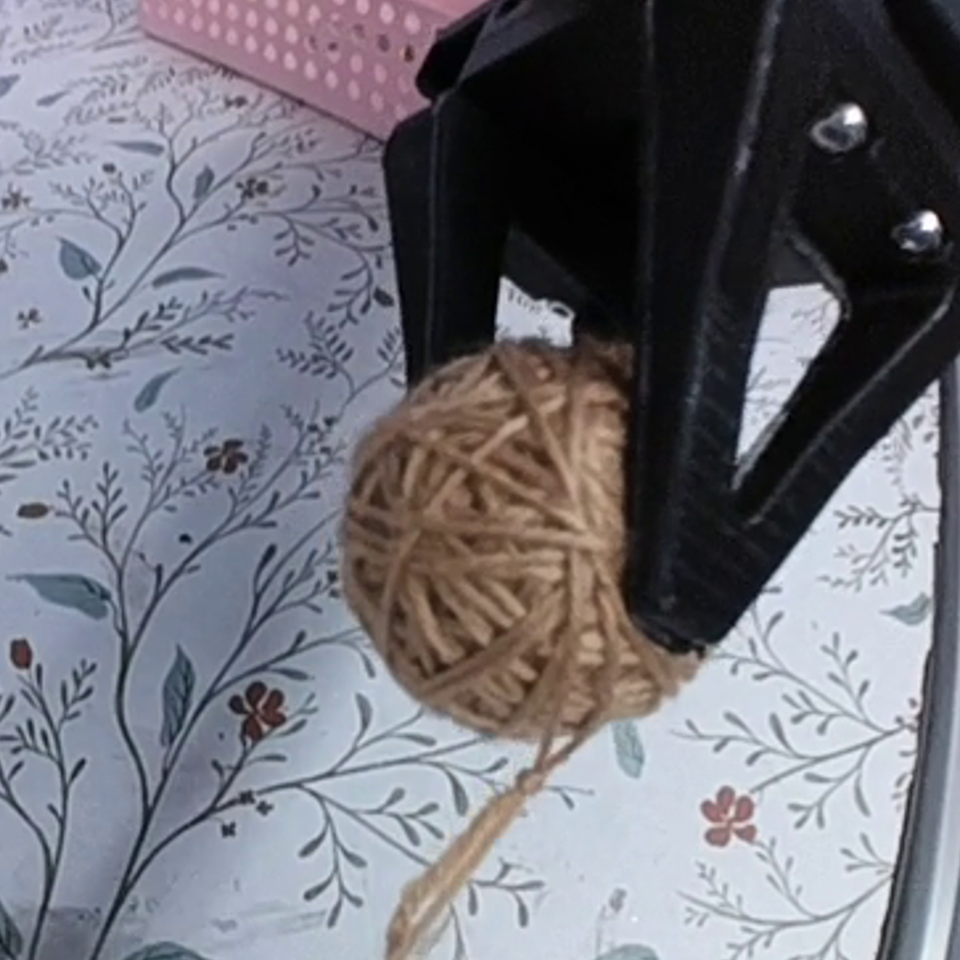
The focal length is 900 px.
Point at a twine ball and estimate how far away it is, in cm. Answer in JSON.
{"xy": [487, 485], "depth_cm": 9.9}
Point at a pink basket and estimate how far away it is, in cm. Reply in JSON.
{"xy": [342, 43], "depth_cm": 38.0}
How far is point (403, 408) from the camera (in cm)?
11.0
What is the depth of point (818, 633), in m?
0.269
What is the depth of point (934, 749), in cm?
25.0
